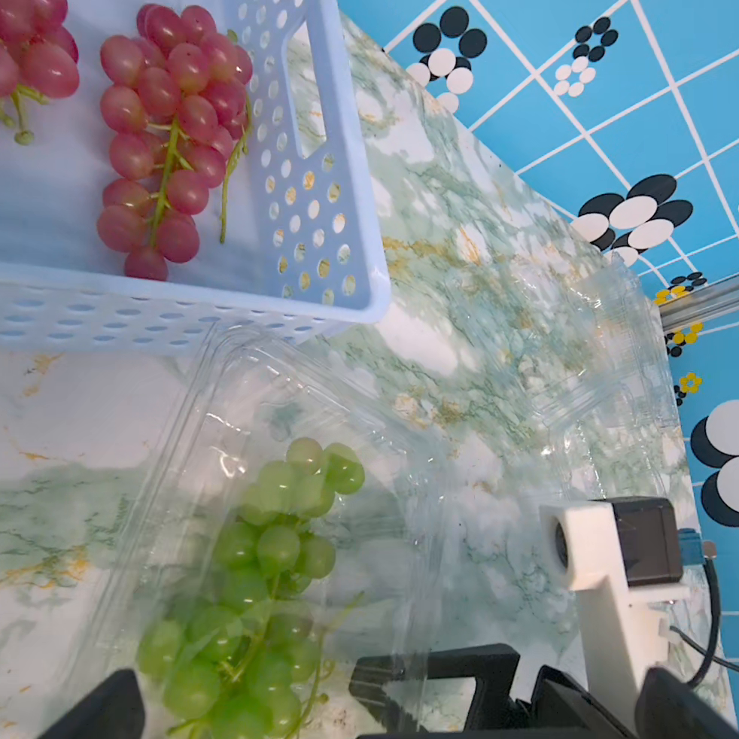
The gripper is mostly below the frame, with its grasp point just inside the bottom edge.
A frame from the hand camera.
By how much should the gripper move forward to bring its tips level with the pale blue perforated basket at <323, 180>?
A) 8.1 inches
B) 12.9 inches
A)
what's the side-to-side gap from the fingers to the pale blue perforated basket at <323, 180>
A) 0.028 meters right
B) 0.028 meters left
B)
